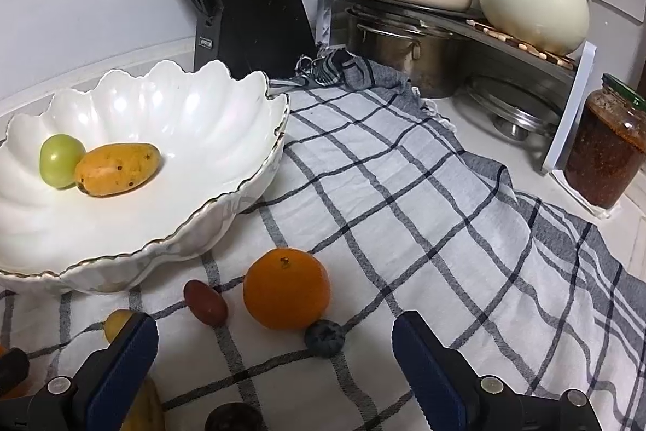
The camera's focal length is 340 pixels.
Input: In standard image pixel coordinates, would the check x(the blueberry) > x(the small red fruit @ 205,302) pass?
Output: yes
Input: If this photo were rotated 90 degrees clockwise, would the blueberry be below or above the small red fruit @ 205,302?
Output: below
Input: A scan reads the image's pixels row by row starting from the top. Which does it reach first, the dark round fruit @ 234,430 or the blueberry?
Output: the blueberry
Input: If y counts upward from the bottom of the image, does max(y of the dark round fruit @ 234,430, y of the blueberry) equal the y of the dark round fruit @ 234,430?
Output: no
